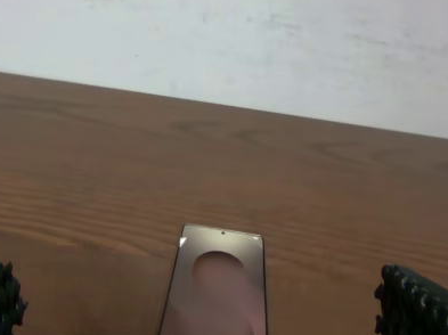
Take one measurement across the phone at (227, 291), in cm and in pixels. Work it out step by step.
Actual size ~ 7.6 cm
Opposite edges: (169, 291), (265, 291)
Apparent size = 265 - 169 = 96 px
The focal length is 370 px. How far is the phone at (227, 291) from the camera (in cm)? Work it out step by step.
Distance from the camera = focal length * actual size / apparent size = 370 * 7.6 / 96 = 29.3 cm
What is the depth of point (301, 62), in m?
0.569
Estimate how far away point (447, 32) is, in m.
0.543
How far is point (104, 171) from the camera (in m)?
0.411
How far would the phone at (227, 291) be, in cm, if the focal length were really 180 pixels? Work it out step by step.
Distance from the camera = focal length * actual size / apparent size = 180 * 7.6 / 96 = 14.2 cm
